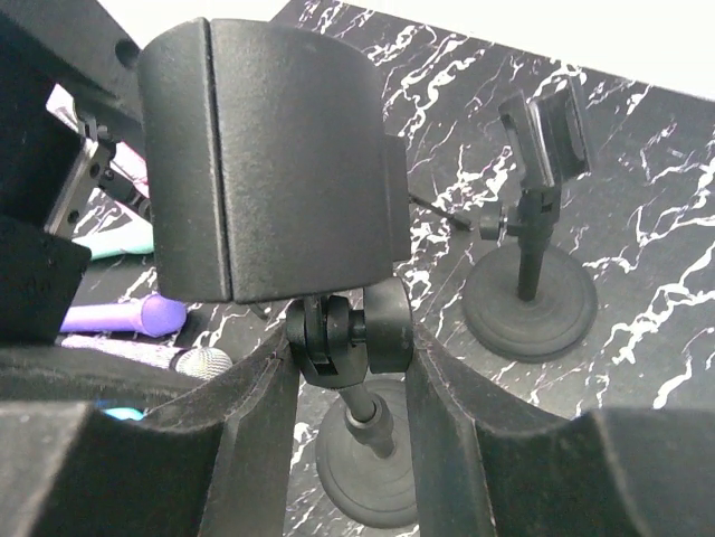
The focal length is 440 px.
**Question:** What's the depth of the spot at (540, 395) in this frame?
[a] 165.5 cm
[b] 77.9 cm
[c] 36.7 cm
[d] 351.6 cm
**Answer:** c

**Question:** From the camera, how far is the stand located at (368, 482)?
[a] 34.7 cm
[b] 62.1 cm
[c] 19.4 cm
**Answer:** a

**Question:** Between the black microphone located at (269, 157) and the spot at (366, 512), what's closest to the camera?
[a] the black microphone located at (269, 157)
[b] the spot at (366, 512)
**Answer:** a

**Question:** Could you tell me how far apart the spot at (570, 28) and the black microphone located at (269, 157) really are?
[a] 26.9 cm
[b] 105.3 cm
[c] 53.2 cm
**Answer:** c

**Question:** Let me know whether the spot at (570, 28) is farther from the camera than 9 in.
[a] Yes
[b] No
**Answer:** a

